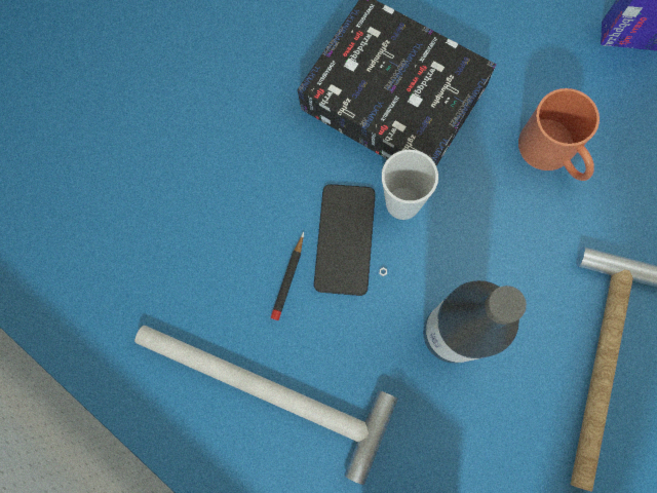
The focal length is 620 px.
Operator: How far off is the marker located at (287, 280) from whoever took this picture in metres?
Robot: 0.812 meters
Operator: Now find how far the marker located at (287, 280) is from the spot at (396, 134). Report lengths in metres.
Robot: 0.236 meters
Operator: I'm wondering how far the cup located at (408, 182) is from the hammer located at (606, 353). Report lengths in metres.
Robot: 0.325 meters
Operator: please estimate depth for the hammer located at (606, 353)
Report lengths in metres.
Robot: 0.761 meters
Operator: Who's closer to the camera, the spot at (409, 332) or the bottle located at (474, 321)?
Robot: The bottle located at (474, 321)
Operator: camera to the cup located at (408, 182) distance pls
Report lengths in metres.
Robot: 0.821 meters
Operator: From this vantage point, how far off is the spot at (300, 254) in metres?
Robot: 0.822 meters
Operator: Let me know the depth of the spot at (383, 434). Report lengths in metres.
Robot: 0.760 meters
